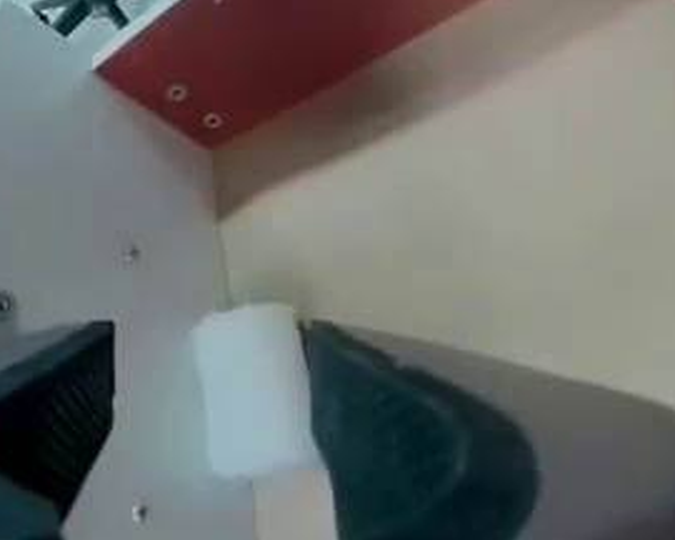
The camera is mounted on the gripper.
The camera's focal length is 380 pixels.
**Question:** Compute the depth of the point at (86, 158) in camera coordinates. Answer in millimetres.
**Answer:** 123 millimetres

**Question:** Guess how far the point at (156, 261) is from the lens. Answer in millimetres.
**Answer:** 150 millimetres

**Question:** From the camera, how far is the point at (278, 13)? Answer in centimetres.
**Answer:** 14 centimetres

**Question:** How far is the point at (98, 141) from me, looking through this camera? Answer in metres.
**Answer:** 0.13 metres

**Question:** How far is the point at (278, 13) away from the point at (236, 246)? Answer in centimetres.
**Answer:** 12 centimetres

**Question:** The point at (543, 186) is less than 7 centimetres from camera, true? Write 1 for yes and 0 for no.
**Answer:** 0

